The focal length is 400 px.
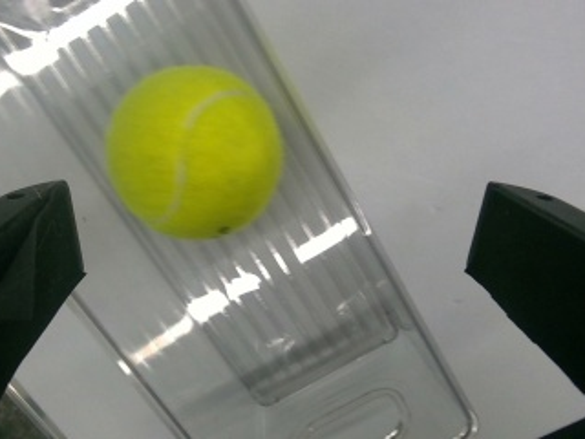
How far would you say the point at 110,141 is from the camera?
15.1 centimetres

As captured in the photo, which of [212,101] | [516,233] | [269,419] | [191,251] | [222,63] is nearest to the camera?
[516,233]

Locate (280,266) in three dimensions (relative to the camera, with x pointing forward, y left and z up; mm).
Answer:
(211, 7, -25)

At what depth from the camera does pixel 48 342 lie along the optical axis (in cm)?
20.6

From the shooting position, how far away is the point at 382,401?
0.239 meters

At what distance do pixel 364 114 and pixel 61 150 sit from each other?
0.148 meters

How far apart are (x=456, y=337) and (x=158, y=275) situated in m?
0.170

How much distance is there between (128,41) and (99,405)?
7.75 inches

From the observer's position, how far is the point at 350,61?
18.9 centimetres

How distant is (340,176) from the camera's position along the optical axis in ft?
0.664

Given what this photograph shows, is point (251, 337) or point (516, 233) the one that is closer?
point (516, 233)

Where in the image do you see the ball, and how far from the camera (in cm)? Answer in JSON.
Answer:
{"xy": [194, 152], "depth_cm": 13.8}

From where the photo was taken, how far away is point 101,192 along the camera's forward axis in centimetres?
19.0

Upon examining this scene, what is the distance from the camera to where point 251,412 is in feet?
0.757

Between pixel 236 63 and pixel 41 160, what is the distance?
10.6 centimetres

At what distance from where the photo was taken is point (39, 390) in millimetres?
212

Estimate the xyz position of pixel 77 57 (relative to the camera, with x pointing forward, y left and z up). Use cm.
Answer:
(17.4, 9.9, 7.5)

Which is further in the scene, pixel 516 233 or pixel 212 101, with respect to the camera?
pixel 212 101
